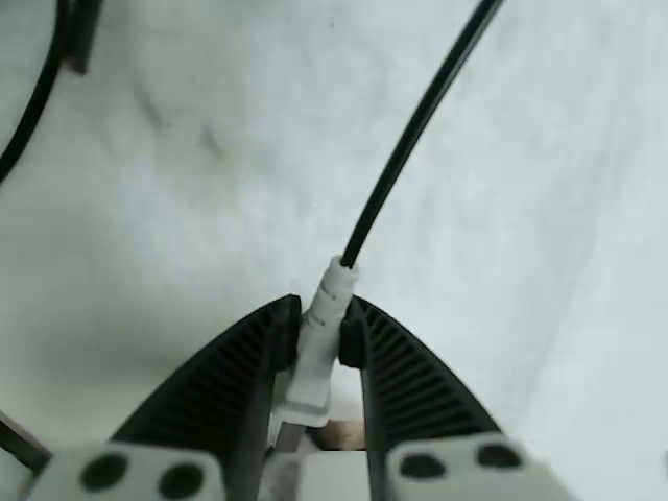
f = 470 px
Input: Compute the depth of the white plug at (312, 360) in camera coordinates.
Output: 12.7 cm
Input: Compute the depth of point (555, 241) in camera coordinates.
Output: 18.2 cm
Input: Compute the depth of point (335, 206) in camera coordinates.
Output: 17.6 cm
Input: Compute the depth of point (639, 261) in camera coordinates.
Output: 18.5 cm
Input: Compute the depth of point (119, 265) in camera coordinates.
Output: 19.3 cm
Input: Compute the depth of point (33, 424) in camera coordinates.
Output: 24.6 cm
